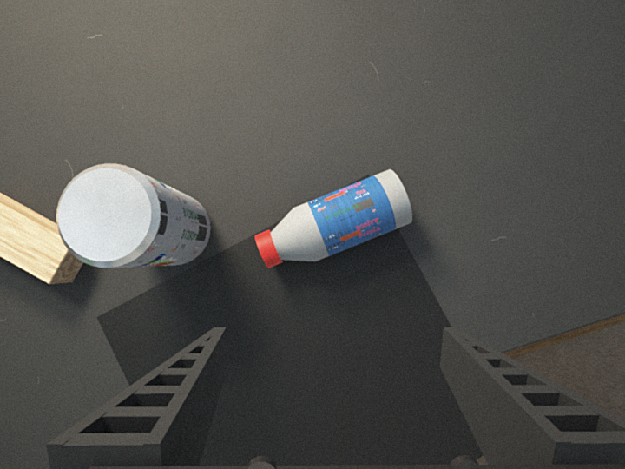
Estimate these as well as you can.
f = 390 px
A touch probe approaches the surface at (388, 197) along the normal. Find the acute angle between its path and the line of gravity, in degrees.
~2 degrees
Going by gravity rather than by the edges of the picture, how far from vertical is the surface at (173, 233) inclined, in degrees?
~0 degrees
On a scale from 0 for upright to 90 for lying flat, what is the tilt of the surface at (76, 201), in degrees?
~90 degrees
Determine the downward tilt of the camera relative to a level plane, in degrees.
~86 degrees
